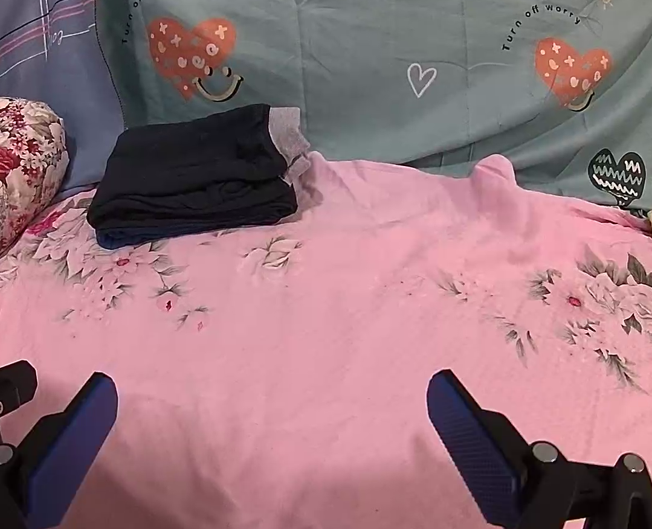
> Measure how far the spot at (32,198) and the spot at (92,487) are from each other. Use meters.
0.422 m
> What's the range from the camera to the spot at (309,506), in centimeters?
16.1 cm
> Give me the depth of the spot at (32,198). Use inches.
15.2 in
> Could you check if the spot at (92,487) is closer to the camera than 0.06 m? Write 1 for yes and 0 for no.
0
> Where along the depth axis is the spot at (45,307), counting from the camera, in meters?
0.267 m
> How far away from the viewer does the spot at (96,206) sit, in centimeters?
32.5 cm
